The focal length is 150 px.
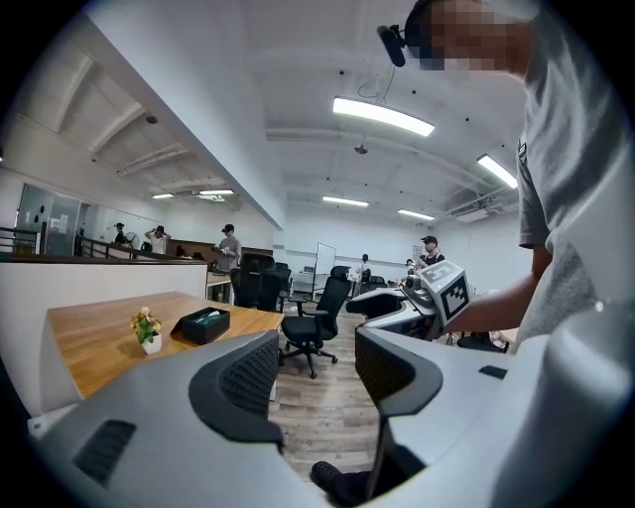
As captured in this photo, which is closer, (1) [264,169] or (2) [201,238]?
(1) [264,169]

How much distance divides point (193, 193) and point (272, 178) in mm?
2768

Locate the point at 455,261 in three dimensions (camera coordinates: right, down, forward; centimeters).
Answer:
(438.7, 20.9, 371.5)

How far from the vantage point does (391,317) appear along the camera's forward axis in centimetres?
19.1

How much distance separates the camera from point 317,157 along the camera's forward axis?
9.853ft

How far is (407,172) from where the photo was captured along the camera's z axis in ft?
9.904

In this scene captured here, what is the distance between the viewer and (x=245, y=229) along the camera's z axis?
492.5 cm

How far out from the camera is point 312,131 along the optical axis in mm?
2244

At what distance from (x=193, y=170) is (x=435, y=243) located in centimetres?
597.3

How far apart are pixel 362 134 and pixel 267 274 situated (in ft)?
9.464

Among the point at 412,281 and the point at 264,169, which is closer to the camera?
the point at 412,281

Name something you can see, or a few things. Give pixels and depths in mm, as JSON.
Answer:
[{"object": "tissue box", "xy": [200, 324], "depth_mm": 457}]

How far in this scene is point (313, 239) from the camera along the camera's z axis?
506.9 cm

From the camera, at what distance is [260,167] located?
247.2cm

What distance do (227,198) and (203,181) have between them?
0.978 meters

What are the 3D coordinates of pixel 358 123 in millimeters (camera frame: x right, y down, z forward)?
(725, -2286, 2051)

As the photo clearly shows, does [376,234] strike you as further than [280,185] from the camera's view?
Yes

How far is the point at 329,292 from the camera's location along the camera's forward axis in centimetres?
170.3
